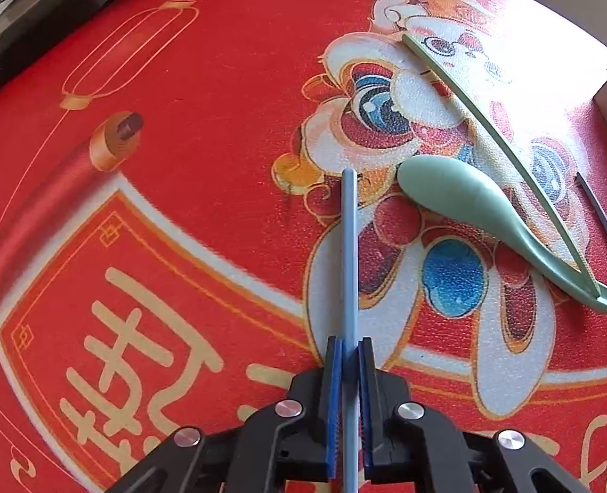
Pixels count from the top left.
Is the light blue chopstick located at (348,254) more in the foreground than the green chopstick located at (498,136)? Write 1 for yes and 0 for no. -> 1
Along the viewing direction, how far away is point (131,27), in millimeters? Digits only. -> 224
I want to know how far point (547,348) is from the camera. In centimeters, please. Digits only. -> 12.4
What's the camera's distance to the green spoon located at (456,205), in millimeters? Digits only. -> 137
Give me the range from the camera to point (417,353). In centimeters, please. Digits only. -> 12.6
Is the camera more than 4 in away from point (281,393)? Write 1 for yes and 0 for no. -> 1
